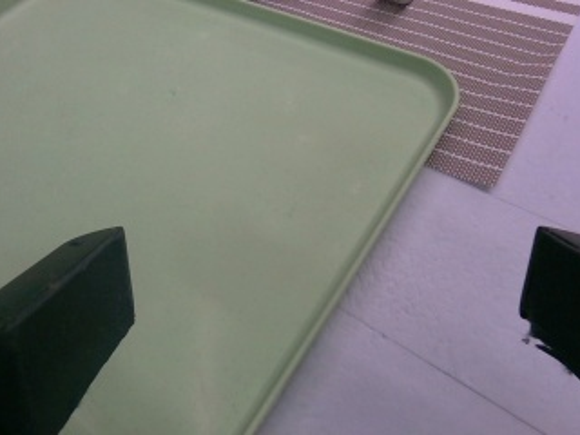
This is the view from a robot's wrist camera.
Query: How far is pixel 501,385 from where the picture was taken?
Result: about 159 mm
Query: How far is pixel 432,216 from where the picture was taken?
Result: about 198 mm
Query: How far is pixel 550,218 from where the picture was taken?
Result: about 191 mm
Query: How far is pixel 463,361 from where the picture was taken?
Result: about 164 mm
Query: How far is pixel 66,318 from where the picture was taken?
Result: about 66 mm
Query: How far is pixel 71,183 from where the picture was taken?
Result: about 234 mm
